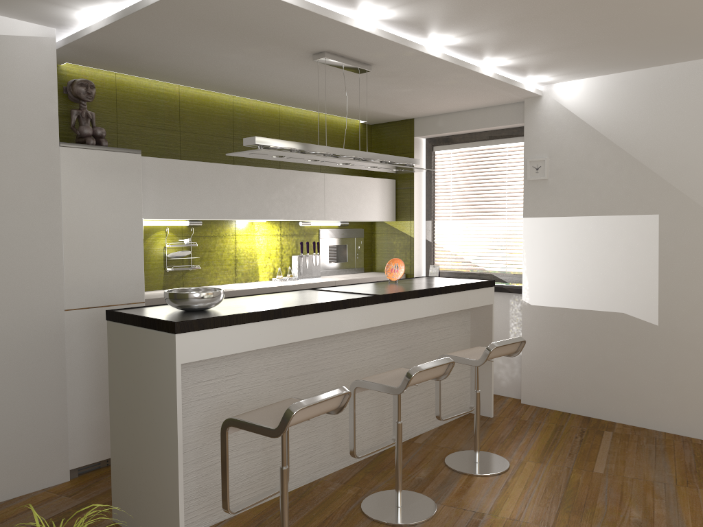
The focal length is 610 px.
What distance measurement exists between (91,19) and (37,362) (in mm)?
2020

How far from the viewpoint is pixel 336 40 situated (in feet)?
11.8

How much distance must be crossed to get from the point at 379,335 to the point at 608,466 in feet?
5.60

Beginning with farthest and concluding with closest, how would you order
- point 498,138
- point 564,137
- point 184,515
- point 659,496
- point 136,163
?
point 498,138
point 564,137
point 136,163
point 659,496
point 184,515

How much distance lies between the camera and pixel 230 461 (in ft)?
10.7

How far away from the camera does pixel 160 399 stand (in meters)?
2.88

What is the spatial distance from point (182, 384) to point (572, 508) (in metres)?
2.22

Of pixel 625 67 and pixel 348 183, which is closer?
pixel 625 67

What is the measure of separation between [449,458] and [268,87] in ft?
10.1

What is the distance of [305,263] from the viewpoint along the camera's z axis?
566cm

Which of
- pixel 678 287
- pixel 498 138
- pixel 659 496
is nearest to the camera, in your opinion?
pixel 659 496

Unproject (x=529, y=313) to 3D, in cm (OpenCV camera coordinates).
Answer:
(155, 44, 531)

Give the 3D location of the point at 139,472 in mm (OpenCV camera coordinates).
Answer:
(-1058, 1044, 3041)

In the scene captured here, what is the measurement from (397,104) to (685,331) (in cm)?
298

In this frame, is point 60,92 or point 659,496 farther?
point 60,92

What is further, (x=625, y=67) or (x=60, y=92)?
(x=625, y=67)

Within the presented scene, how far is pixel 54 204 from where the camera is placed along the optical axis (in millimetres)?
3652

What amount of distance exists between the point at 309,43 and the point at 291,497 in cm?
268

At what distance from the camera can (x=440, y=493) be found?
11.7 feet

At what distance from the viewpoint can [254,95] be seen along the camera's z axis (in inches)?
200

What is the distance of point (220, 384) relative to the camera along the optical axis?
10.5ft

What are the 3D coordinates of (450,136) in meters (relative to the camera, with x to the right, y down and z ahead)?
(0.99, -1.26, 6.07)

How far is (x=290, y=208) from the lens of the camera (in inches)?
207
